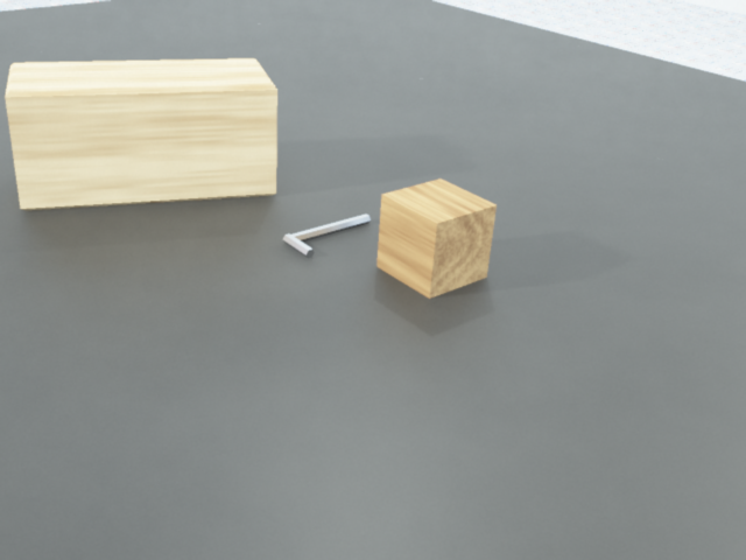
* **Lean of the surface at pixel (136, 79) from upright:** 90°
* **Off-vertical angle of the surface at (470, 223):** 0°
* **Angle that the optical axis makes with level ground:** 28°
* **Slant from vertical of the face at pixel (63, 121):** 0°
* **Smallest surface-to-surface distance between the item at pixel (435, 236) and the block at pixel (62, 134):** 6.6 cm
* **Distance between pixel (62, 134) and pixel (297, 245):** 9.1 cm
